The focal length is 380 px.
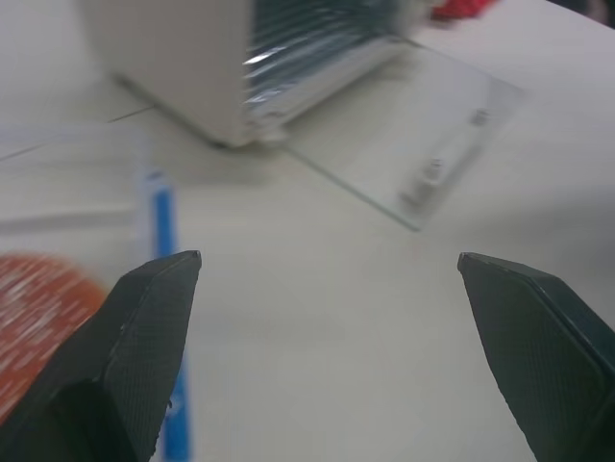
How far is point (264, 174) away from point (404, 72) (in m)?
0.20

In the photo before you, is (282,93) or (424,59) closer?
(282,93)

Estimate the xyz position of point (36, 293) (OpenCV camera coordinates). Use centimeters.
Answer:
(-13.2, 3.0, 18.2)

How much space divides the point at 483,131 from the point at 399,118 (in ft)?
0.25

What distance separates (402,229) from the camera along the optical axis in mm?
262

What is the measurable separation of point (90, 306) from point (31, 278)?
36 millimetres

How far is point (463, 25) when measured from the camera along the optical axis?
463mm

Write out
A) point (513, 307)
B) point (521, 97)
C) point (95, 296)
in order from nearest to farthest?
point (513, 307) → point (95, 296) → point (521, 97)

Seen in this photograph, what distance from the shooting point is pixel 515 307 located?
7.8 cm

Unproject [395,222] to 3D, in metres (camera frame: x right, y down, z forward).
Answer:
(0.061, -0.007, 0.265)

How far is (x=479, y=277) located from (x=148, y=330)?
0.08 m

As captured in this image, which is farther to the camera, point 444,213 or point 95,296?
point 444,213

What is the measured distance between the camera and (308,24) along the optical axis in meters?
0.36

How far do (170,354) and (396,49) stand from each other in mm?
391

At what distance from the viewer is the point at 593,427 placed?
0.06 meters

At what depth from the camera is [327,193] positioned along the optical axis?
275 mm

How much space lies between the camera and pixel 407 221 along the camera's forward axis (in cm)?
26.7

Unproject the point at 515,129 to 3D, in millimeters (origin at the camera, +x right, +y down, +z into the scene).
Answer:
(189, -94, 341)

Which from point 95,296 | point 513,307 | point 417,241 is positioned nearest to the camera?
point 513,307

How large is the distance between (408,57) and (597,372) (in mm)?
402

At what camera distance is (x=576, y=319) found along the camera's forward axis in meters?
0.07

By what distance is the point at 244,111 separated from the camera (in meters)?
0.26
